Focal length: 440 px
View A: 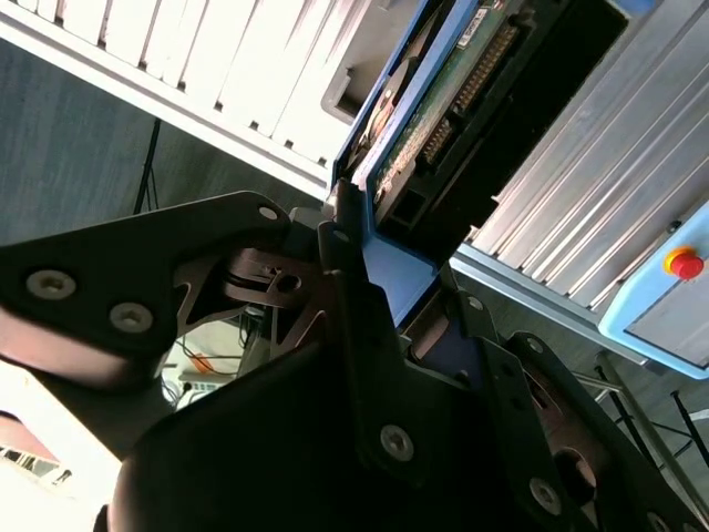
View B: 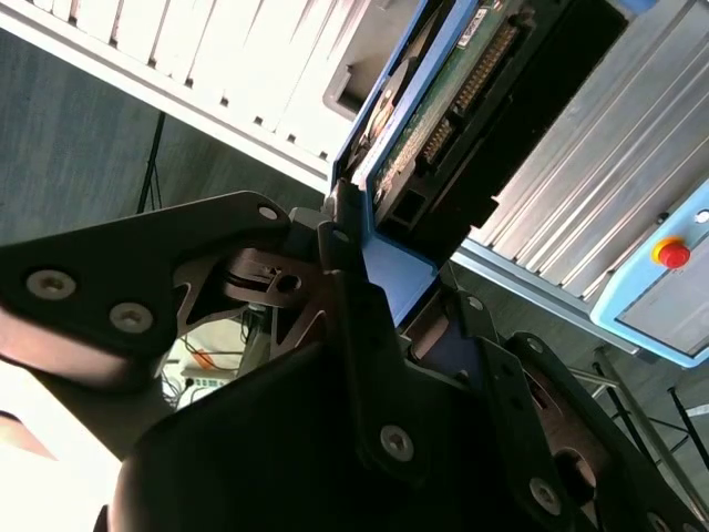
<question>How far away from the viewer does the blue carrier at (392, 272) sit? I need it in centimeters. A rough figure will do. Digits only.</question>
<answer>13</answer>
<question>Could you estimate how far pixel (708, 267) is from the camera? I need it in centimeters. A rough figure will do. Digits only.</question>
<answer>53</answer>
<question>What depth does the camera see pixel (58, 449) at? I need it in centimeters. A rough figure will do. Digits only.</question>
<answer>7</answer>
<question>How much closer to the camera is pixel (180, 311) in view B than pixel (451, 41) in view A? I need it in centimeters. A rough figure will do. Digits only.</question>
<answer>4</answer>
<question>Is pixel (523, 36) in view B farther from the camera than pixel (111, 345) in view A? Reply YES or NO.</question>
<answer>YES</answer>
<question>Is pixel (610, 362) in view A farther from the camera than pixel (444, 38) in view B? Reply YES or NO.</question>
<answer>YES</answer>
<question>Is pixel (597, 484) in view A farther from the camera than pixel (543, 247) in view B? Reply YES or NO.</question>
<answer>NO</answer>
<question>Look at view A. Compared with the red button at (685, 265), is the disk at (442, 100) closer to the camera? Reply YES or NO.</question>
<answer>YES</answer>
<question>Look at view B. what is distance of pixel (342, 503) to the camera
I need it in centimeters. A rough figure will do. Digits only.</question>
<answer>6</answer>
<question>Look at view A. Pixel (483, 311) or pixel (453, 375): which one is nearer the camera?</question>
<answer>pixel (453, 375)</answer>
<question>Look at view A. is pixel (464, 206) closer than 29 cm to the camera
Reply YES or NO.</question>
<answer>YES</answer>
